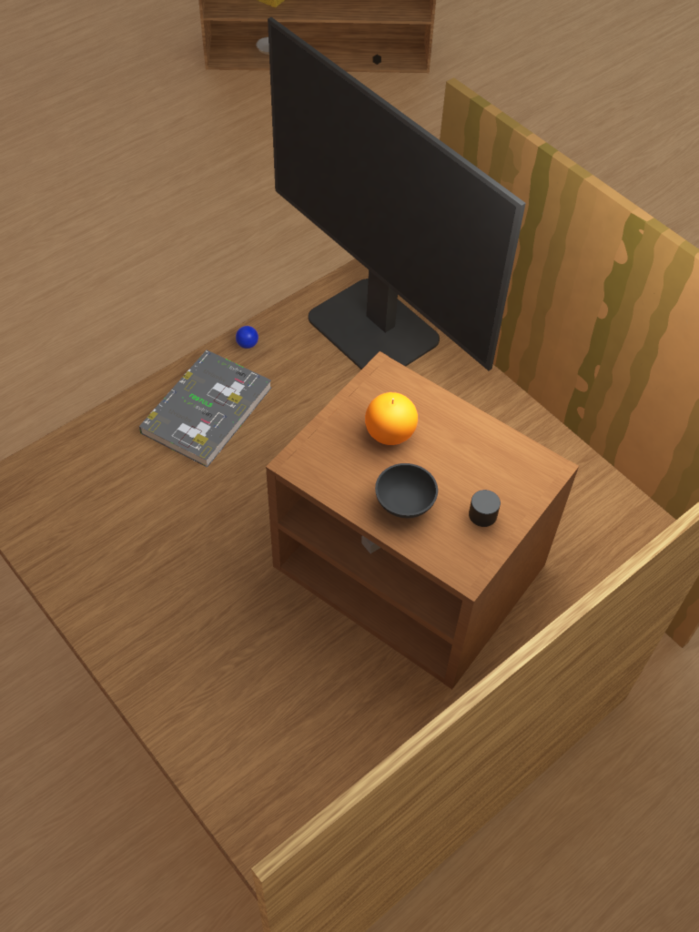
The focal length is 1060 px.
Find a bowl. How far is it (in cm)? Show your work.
Position in the image: (406, 490)
Edges: (375, 490), (437, 490)
Apparent span = 437 − 375 = 62 px
Physical span ≈ 8.5 cm
Depth = focal length × physical span / apparent span = 1060 × 8.5 / 62 = 145.3 cm
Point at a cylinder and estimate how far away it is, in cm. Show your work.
Position in the image: (484, 508)
Edges: (479, 526), (488, 491)
Apparent span = √((488 − 479)² + (526 − 491)²) = 36 px
Physical span ≈ 4.9 cm
Depth = focal length × physical span / apparent span = 1060 × 4.9 / 36 = 144.3 cm
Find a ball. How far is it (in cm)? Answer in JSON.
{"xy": [247, 337], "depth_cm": 196.9}
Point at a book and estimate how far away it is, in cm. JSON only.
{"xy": [206, 408], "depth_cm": 189.1}
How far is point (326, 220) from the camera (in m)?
1.949
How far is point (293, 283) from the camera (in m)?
2.993
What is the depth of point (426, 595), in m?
1.540
